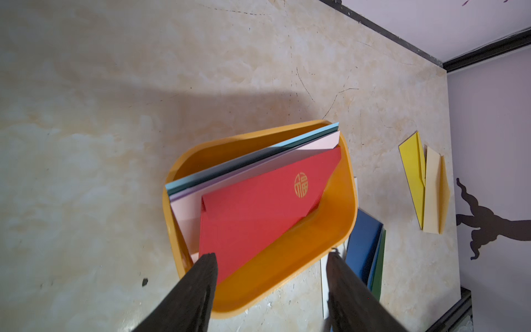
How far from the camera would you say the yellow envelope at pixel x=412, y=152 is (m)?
Roughly 0.497 meters.
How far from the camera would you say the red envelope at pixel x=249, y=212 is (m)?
Roughly 0.187 meters.
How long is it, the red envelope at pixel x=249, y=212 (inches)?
Looks like 7.2 inches.
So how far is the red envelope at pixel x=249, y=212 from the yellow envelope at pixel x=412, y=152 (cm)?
Somewhere around 51.4 centimeters.
